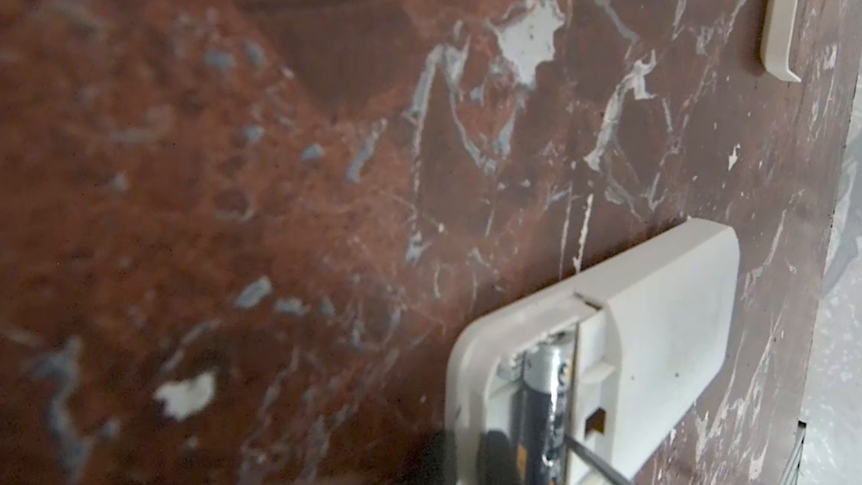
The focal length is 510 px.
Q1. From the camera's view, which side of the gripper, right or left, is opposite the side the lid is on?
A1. Left

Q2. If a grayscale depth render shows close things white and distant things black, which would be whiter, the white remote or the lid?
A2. The white remote

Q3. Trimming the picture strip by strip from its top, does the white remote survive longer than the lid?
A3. Yes

